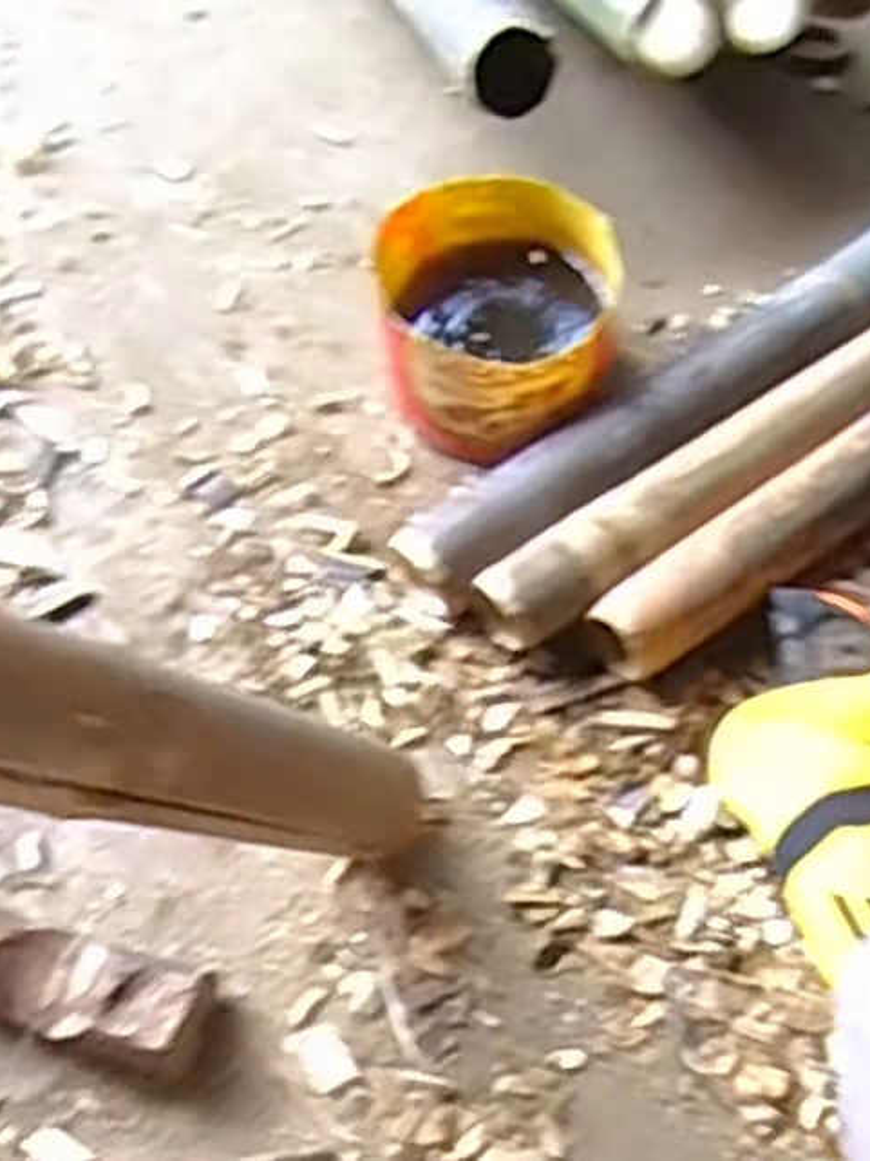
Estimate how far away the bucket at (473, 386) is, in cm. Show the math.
Edges: (494, 175), (494, 463)
Actual size ≈ 17.9 cm
Apparent size = 463 − 175 = 288 px
Focal length ≈ 1300 px
Depth = focal length × actual size / apparent size = 1300 × 17.9 / 288 = 80.8 cm
